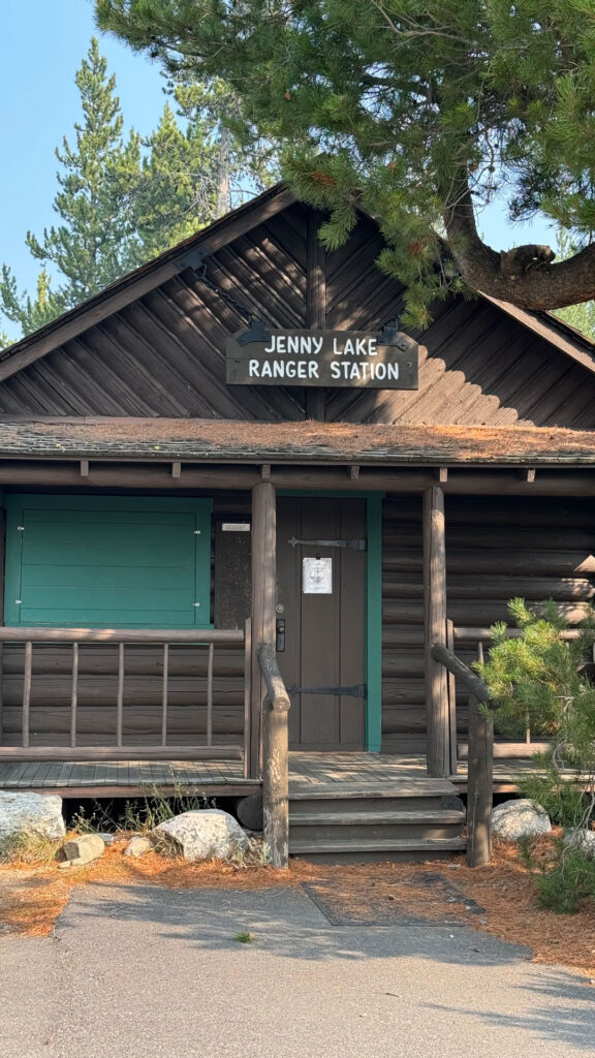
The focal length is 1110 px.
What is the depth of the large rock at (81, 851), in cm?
808.6
